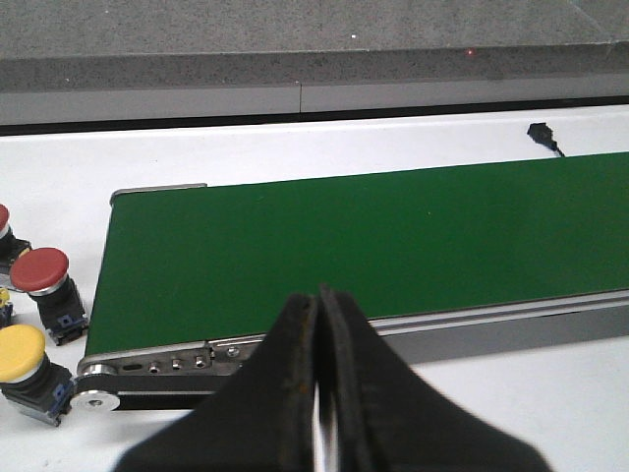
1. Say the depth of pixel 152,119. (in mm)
585 millimetres.
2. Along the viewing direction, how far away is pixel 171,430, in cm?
6.2 centimetres.
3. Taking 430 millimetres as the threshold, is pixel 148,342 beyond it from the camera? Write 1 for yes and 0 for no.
0
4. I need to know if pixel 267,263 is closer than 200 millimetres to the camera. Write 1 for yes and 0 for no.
0
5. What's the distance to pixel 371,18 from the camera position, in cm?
59.9 centimetres.
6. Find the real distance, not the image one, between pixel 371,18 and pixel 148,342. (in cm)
46.7 centimetres.
